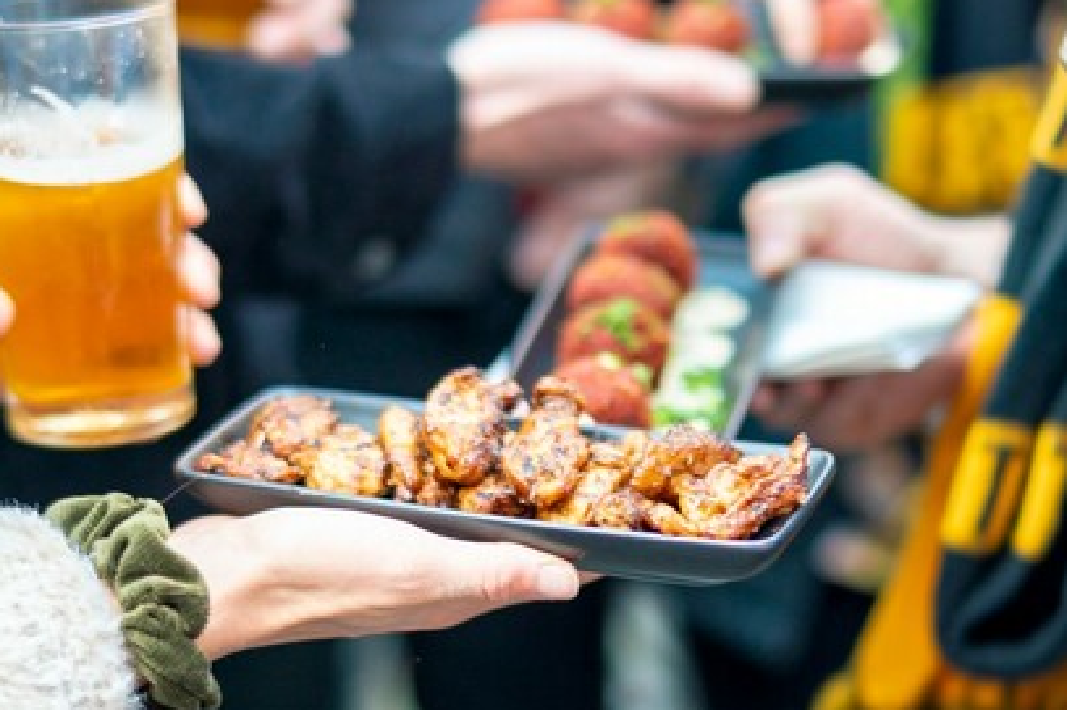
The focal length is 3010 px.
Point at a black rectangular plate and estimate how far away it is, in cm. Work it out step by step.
Location: (507, 530)
Edge pixels: (182, 457), (785, 551)
Apparent size = √((785 − 182)² + (551 − 457)²) = 610 px
True size ≈ 20.6 cm
Depth = focal length × true size ÷ apparent size = 3010 × 20.6 ÷ 610 = 101.6 cm
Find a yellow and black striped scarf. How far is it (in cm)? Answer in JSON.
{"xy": [1013, 580], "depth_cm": 120.5}
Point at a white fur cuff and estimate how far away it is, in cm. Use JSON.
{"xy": [6, 700], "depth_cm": 92.9}
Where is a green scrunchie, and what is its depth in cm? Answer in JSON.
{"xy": [150, 603], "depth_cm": 95.1}
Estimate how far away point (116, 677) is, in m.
0.944
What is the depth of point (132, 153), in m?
1.057
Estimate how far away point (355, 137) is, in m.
1.354
